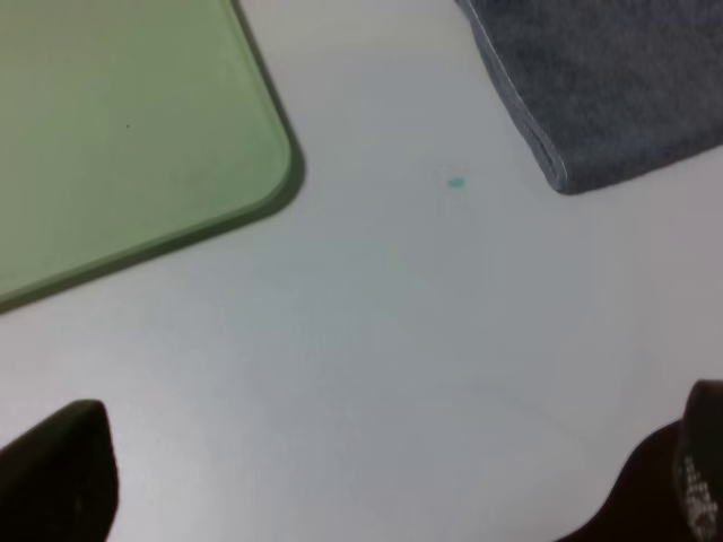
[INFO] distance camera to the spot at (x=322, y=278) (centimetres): 34
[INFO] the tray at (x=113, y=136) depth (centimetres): 39
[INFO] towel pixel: (x=610, y=79)
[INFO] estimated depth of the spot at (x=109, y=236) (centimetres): 36
